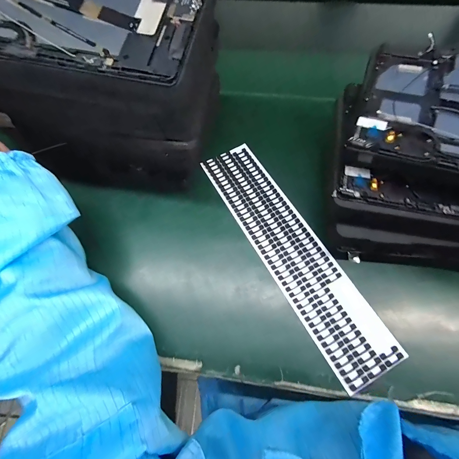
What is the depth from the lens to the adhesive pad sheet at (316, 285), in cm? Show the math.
Opposite edges: (229, 150), (379, 376)
True span parallel to the image plane ~ 31.7 cm
Span in pixels = sqrt((379 - 229)**2 + (376 - 150)**2) = 271 px
Focal length ~ 250 px
Distance from the camera = focal length * true span / span in pixels = 250 * 31.7 / 271 = 29.2 cm
